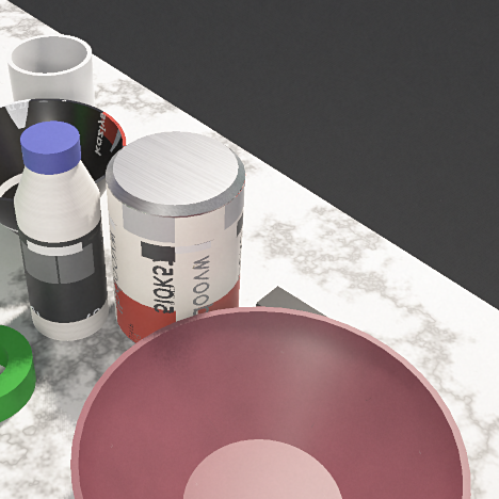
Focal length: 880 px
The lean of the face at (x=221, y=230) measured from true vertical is 0 degrees.
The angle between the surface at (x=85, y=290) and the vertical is 0 degrees.
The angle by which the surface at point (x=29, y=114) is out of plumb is 23 degrees.
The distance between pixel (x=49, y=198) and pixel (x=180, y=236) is 0.071 meters.
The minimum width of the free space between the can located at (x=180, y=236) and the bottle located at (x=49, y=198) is 0.004 meters.
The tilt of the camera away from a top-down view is 49 degrees.
